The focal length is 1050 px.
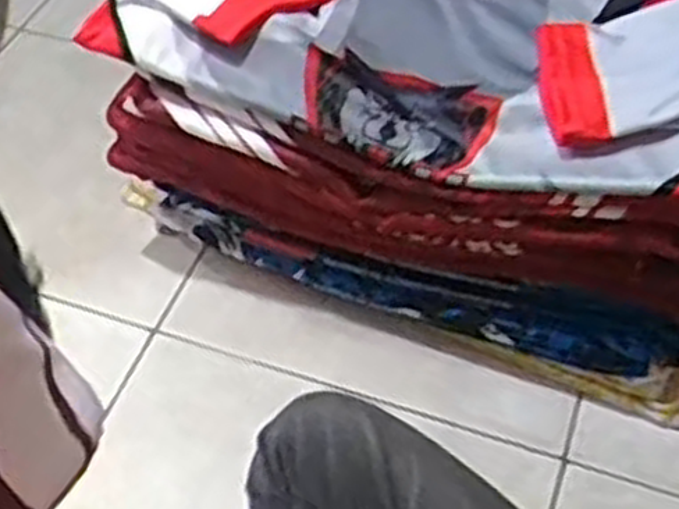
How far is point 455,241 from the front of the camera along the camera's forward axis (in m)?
0.887

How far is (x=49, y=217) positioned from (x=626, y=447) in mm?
611

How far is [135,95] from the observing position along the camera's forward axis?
0.938 m

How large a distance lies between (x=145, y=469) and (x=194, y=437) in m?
0.051

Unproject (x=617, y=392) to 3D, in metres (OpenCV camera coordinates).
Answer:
(0.237, 0.119, 0.938)

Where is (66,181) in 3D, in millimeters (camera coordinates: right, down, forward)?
(-296, -79, 1119)

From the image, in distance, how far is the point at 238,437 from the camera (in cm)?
92.9

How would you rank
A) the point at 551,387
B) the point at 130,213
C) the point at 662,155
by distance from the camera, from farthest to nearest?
1. the point at 130,213
2. the point at 551,387
3. the point at 662,155

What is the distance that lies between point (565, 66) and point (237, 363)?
1.299ft

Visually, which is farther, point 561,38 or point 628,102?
point 561,38

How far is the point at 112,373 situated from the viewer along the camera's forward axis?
1010mm

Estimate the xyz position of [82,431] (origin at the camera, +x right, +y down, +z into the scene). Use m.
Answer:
(-0.120, 0.084, 0.487)

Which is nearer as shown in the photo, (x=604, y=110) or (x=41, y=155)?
(x=604, y=110)

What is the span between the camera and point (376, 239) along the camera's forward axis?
925 millimetres

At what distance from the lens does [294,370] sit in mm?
991

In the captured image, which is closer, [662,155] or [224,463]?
[662,155]

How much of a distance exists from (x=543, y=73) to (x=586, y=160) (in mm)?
106

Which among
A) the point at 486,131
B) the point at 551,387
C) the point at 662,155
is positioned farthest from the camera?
the point at 551,387

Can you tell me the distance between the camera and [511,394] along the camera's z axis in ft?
3.147

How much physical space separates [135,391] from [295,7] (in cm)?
38.8

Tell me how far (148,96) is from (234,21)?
0.103 meters

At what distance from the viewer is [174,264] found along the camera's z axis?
106.7 cm

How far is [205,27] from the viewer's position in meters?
0.916
